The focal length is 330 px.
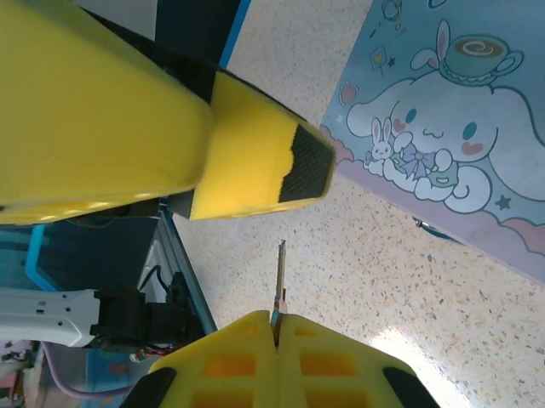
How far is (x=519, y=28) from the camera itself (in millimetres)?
140

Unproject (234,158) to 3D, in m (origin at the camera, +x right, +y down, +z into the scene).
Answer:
(-0.013, -0.016, 0.112)

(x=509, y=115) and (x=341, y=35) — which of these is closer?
(x=509, y=115)

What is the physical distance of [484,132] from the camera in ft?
0.47

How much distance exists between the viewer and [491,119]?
0.467ft

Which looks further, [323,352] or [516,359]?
[516,359]

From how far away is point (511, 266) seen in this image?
127mm

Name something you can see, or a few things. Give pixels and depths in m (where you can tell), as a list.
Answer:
- key (279, 272)
- tin (443, 119): 0.162 m

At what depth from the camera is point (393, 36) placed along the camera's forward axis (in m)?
0.20

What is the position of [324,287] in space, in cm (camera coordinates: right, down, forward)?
(4.7, 7.4, 30.9)

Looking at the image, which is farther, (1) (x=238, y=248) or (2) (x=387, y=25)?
(1) (x=238, y=248)

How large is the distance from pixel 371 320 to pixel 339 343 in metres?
0.21

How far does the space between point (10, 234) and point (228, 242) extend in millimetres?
468

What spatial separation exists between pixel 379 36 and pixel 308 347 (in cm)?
20.1

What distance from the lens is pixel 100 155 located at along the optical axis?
0.05 m

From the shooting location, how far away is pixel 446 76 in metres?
0.16

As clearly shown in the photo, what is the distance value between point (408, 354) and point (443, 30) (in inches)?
8.02

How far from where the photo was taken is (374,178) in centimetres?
19.0
